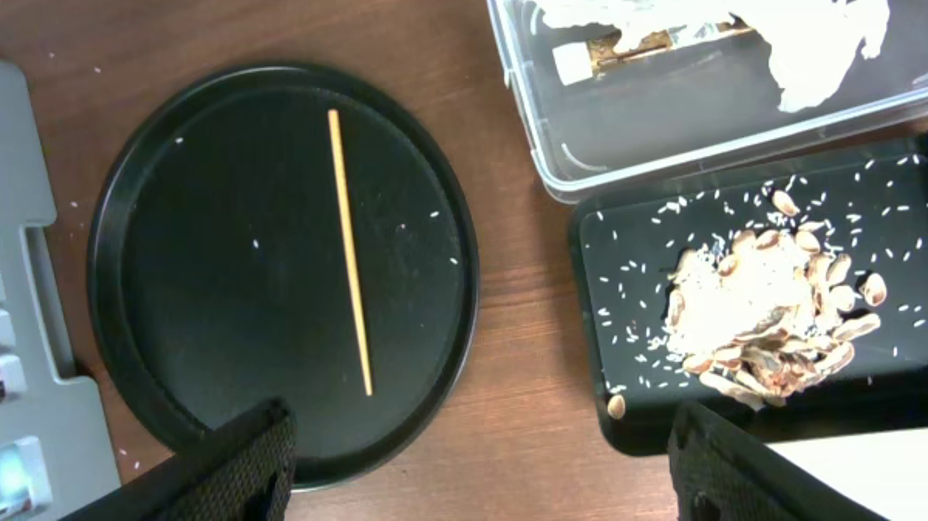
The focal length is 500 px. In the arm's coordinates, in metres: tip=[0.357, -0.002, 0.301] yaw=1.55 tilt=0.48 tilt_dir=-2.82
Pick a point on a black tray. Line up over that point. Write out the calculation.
Black tray: pixel (908, 390)
Where the gripper would land: (548, 296)
Offset right in the picture ≈ 0.253 m
Offset up in the picture ≈ -0.061 m
Picture right, in the arm's axes = (cos(yaw), sin(yaw)) = (cos(1.55), sin(1.55)) = (0.021, 1.000)
Picture up, in the arm's axes = (-sin(yaw), cos(yaw)) = (-1.000, 0.021)
Move = offset right * picture right + offset up * picture up = 0.253 * (0.021, 1.000) + (-0.061) * (-1.000, 0.021) = (0.066, 0.252) m
New position = tip + move = (0.357, -0.002) + (0.066, 0.252) = (0.423, 0.250) m
Length of the move = sqrt(0.066^2 + 0.252^2) = 0.260 m
Already lined up (within 0.02 m)? 0.260 >= 0.02, so no
